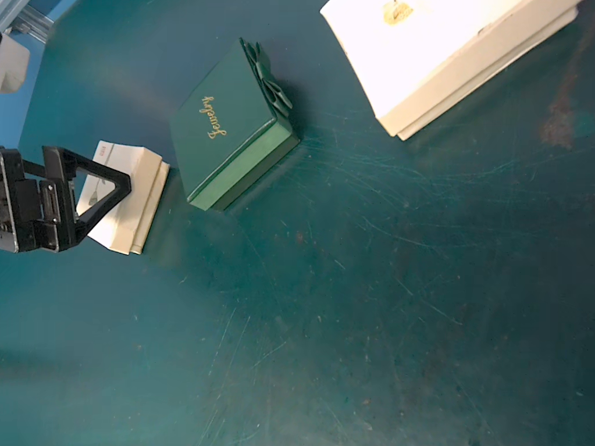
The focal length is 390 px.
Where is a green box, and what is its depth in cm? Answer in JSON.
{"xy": [231, 130], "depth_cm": 26.4}
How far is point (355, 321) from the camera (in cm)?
21.1
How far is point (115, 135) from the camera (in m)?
0.459
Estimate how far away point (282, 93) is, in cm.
26.2
